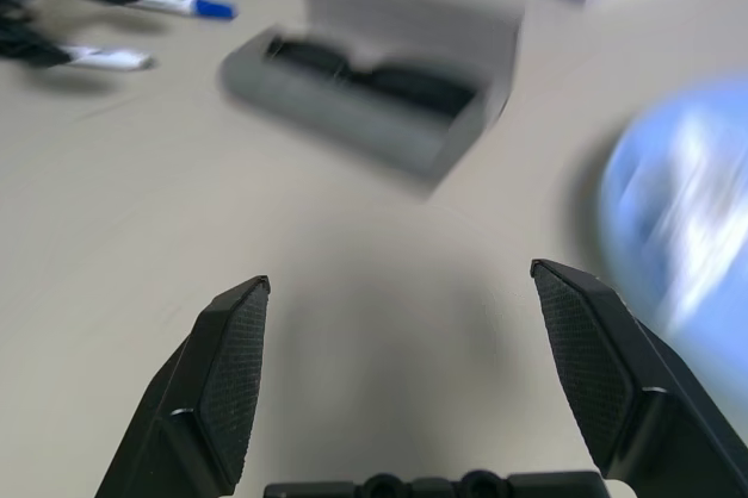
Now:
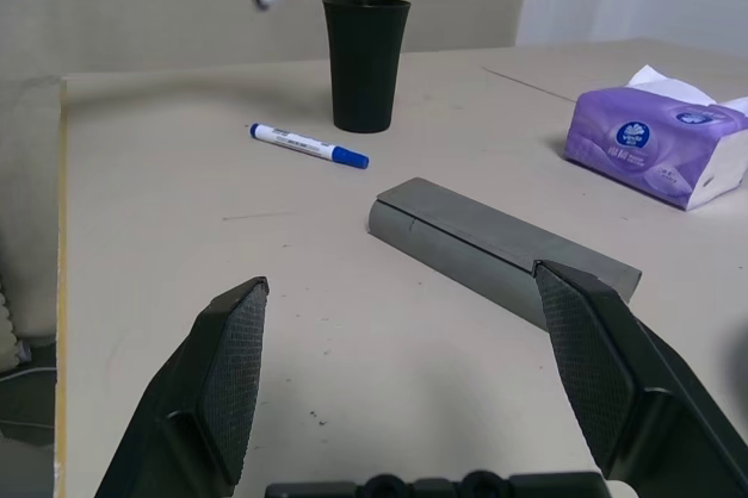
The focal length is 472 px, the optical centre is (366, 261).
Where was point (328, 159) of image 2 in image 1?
[192, 16]
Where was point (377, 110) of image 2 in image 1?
out of view
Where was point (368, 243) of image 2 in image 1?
[226, 118]
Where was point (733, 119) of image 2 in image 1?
out of view
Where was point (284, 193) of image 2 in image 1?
[143, 72]
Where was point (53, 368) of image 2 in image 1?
hidden
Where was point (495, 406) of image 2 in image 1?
[329, 275]
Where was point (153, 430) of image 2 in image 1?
on the gripper
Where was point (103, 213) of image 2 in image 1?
out of view
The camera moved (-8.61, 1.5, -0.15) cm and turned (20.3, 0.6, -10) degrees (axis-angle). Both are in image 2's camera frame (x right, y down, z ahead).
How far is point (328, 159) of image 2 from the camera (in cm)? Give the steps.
In image 1: (192, 16)
Lens distortion: small
With the camera's turn undone = (192, 16) rotated by (-20.3, -0.6, 10) degrees = (233, 178)
Parallax in x = 233 - 328 = -95 px
Pixels from centre = 233 - 366 = -133 px
Depth = (focal length * move right - pixels from centre * move ahead) / parallax = (472 * (-8.61) - (-133) * (-0.15)) / (-95) = (-4063.92 - 19.95) / (-95) = -4083.87 / (-95) = 43.0 cm
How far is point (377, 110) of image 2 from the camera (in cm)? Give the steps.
In image 1: out of view, so can't triangulate
Estimated depth: about 48.1 cm
